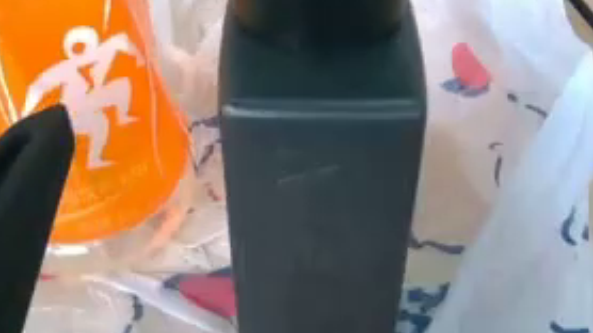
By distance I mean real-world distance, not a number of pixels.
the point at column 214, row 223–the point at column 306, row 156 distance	11.4 cm
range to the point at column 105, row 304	20.1 cm
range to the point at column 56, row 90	16.5 cm
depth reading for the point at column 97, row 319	19.7 cm
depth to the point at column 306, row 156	11.1 cm
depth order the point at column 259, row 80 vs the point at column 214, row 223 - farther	the point at column 214, row 223
